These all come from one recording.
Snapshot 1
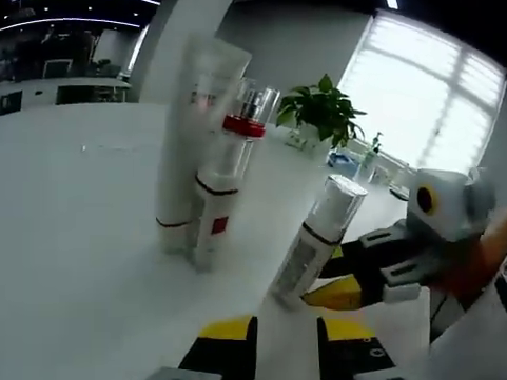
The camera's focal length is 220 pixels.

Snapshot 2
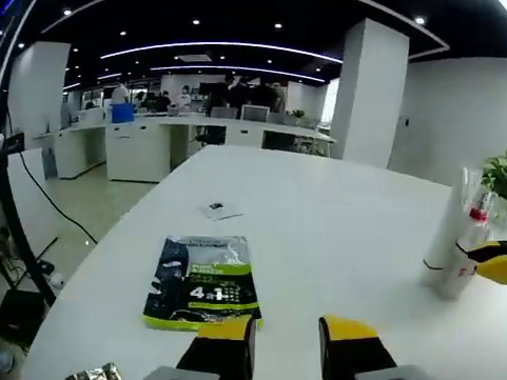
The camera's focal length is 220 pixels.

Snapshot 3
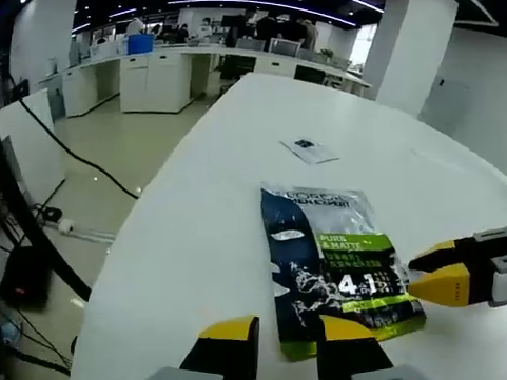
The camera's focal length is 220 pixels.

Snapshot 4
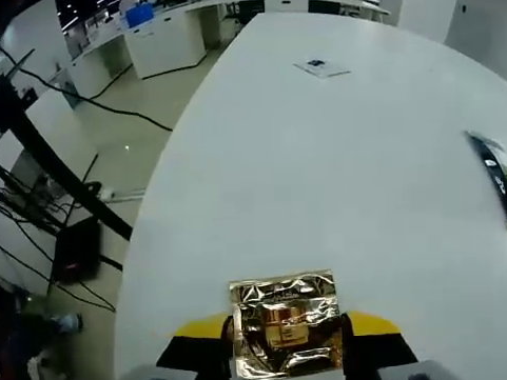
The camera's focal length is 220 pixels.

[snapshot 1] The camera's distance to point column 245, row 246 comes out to 0.25 metres.
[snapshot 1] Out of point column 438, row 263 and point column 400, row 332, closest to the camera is point column 438, row 263.
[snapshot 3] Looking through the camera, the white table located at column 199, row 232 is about 0.17 metres away.
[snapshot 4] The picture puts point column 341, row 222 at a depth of 0.14 metres.
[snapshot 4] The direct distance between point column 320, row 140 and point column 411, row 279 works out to 0.14 metres.
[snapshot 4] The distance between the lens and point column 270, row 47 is 0.36 metres.
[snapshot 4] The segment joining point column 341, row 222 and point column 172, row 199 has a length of 0.13 metres.
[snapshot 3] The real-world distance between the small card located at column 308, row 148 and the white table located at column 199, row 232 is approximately 0.21 metres.
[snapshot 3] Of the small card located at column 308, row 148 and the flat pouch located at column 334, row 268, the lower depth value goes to the flat pouch.
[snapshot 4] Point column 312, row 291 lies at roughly 0.11 metres from the camera.
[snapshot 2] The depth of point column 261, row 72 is 4.96 metres.
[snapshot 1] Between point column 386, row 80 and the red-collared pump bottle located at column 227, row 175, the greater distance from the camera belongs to point column 386, row 80.
